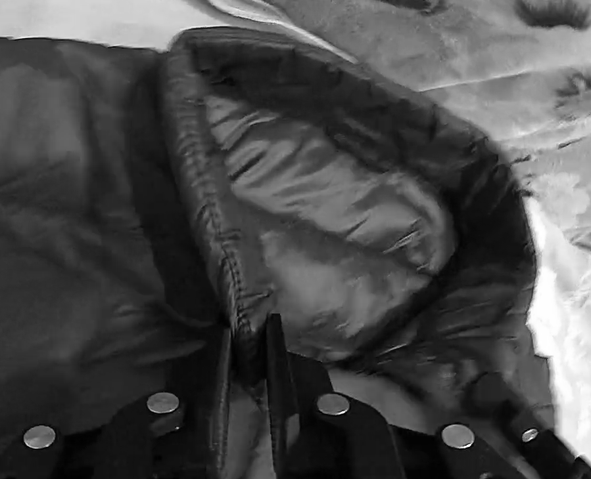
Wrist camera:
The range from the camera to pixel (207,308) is 13.5 cm.
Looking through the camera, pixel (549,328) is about 41.4 cm away.
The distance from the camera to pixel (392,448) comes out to 6.6 cm.
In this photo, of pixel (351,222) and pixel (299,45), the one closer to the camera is pixel (299,45).
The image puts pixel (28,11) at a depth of 15.4 cm.
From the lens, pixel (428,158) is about 21.7 cm away.
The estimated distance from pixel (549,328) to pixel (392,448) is 46.0 cm.
